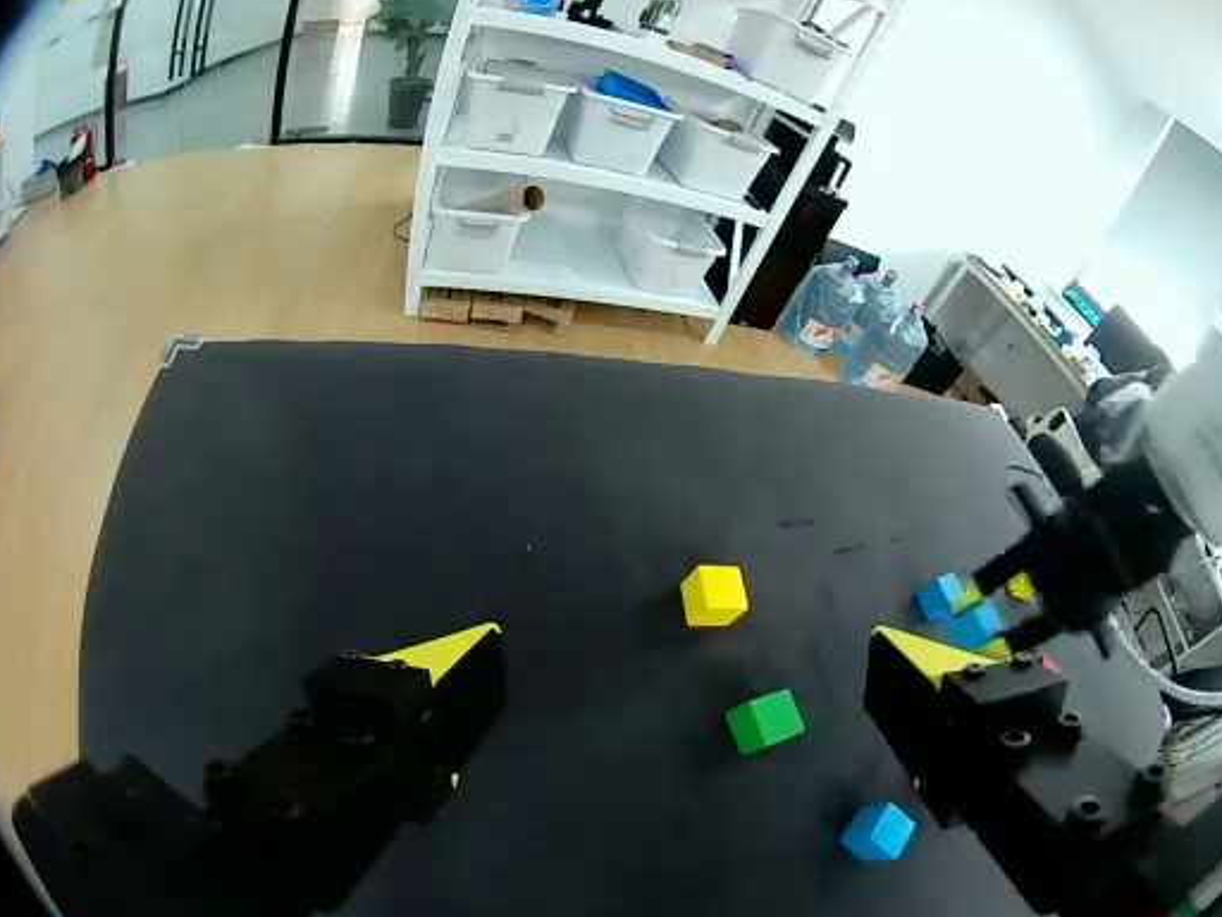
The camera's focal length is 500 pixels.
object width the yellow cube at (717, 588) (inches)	1.5
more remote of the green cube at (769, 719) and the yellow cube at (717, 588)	yellow cube
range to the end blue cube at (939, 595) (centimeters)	38.4
